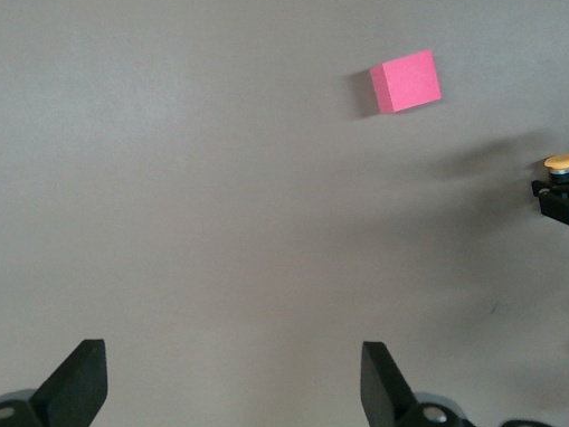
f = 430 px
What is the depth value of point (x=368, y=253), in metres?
0.617 m
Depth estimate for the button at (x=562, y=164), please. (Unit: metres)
0.576 m
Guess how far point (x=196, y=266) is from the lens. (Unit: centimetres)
60.7 cm
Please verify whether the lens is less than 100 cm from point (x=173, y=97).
yep
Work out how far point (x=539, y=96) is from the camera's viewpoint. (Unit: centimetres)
58.5 cm
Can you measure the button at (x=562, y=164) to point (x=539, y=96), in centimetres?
9.5 cm
